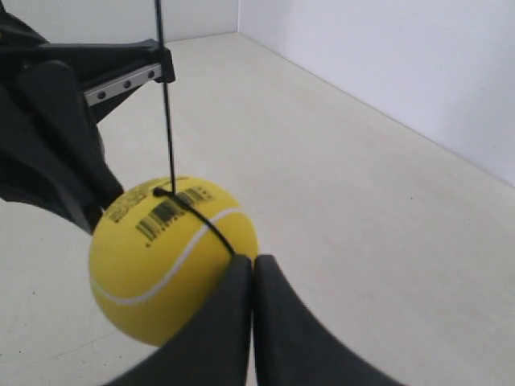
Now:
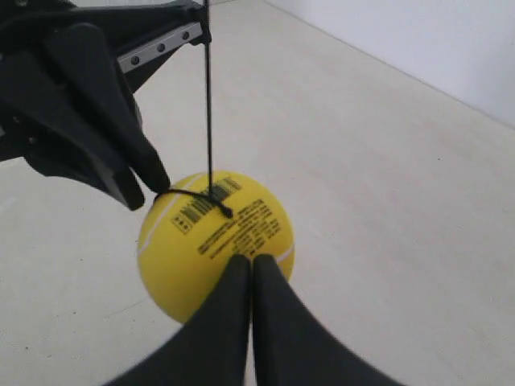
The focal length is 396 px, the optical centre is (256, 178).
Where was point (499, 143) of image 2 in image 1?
[473, 187]
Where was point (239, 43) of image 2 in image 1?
[223, 77]
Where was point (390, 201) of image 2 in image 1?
[364, 241]
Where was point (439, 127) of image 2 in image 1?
[415, 168]
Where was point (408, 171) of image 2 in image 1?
[383, 211]
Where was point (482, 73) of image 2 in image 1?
[457, 118]
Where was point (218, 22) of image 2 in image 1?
[204, 56]
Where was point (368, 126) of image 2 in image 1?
[345, 164]
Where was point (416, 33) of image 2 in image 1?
[394, 77]
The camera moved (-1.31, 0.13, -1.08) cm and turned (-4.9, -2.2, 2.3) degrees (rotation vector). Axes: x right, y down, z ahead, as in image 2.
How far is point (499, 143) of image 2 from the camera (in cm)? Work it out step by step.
Match in image 1: (473, 187)
Lens distortion: small
With the camera's turn undone = (473, 187) rotated by (4.9, 2.2, -2.3) degrees = (493, 144)
Disparity in x = 493 - 499 = -6 px, too small to triangulate
Depth ≈ 55.1 cm
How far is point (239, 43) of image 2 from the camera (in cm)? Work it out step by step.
Match in image 1: (223, 77)
Lens distortion: small
With the camera's turn undone = (223, 77) rotated by (4.9, 2.2, -2.3) degrees = (233, 42)
Disparity in x = 233 - 239 = -6 px, too small to triangulate
Depth ≈ 82.1 cm
